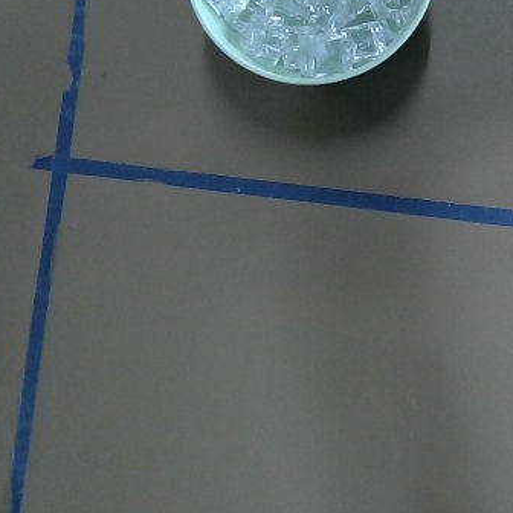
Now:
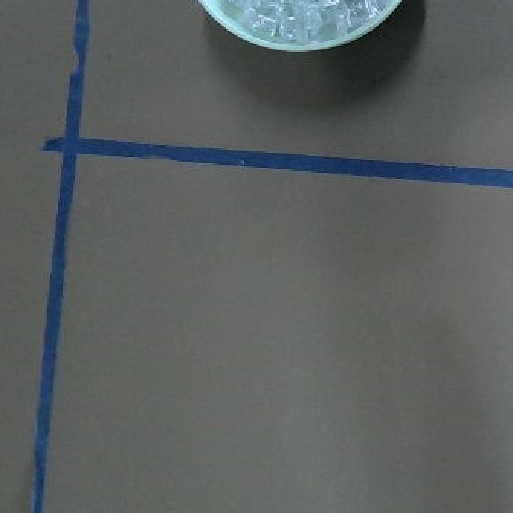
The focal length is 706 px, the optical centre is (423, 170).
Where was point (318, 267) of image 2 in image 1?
[311, 299]
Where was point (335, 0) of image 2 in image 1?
[341, 34]
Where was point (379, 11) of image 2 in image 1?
[385, 46]
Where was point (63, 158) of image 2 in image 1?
[52, 177]
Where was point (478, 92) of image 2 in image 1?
[479, 129]
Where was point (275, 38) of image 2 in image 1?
[278, 68]
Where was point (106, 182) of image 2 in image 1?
[95, 203]
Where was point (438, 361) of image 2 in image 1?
[429, 397]
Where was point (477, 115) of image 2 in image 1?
[477, 152]
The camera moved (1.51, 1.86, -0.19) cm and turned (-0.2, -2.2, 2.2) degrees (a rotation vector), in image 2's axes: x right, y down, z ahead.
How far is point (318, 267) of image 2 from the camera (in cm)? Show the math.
Match in image 1: (311, 299)
Lens distortion: small
With the camera's turn undone = (311, 299) rotated by (0.2, 2.2, -2.2) degrees = (344, 299)
Disparity in y = 299 - 267 = 32 px
Pixels from centre = 299 - 170 = 129 px
Depth = (focal length · move down - pixels from centre · move ahead) / disparity = (706 · 1.86 - 129 · (-0.19)) / 32 = (1313.16 - (-24.51)) / 32 = 1337.67 / 32 = 41.8 cm
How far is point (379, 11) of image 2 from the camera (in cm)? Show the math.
Match in image 1: (385, 46)
Lens distortion: small
With the camera's turn undone = (385, 46) rotated by (0.2, 2.2, -2.2) degrees = (407, 45)
Disparity in y = 45 - 11 = 34 px
Pixels from centre = 45 - 170 = -125 px
Depth = (focal length · move down - pixels from centre · move ahead) / disparity = (706 · 1.86 - (-125) · (-0.19)) / 34 = (1313.16 - 23.75) / 34 = 1289.41 / 34 = 37.9 cm
